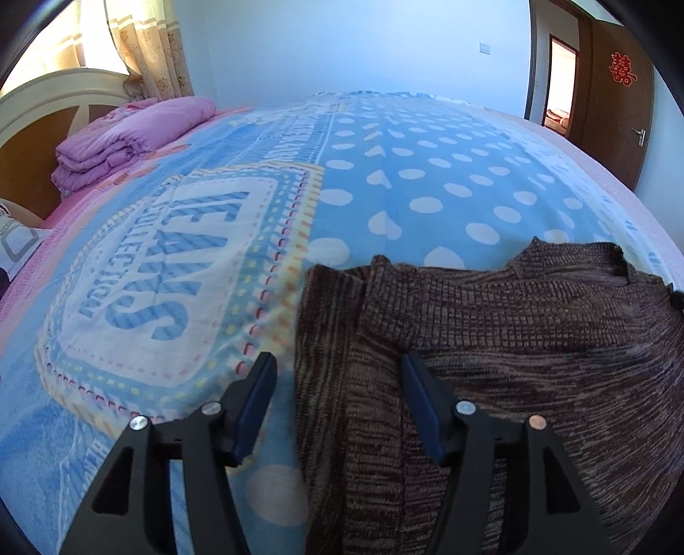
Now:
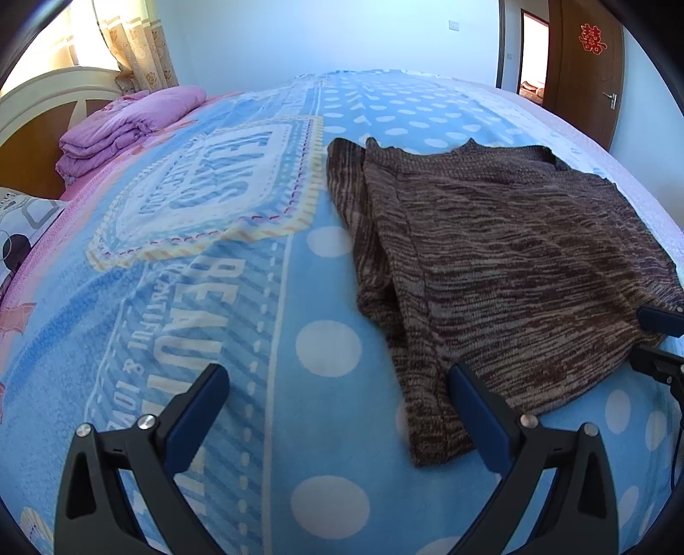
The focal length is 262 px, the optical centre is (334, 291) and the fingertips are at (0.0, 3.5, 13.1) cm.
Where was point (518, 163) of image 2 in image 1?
[597, 295]
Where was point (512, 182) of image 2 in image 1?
[592, 347]
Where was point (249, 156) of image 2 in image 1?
[208, 240]
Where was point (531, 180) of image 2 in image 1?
[616, 338]
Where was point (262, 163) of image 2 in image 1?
[218, 264]
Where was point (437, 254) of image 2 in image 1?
out of view
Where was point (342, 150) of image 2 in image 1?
[326, 293]
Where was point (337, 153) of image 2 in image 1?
[316, 300]
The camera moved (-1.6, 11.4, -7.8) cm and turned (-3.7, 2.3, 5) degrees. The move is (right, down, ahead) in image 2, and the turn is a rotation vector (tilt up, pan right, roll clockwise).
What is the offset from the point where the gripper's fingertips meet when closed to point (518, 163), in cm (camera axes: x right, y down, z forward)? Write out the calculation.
In image 1: (597, 295)
Lens distortion: too large to triangulate
Depth ≈ 20.2 cm
Right of the camera ≈ 19.6 cm
Down from the camera ≈ -13.5 cm
From the fingertips = (right, down, depth) - fingertips = (19.6, -13.5, 20.2) - (0.0, 3.5, 13.1) = (19.6, -17.0, 7.1) cm
Between the fingers? no
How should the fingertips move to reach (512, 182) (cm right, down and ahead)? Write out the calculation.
In image 1: (592, 347)
Lens distortion: too large to triangulate
Depth ≈ 18.7 cm
Right of the camera ≈ 16.7 cm
Down from the camera ≈ -10.2 cm
From the fingertips = (right, down, depth) - fingertips = (16.7, -10.2, 18.7) - (0.0, 3.5, 13.1) = (16.7, -13.7, 5.6) cm
Between the fingers? no
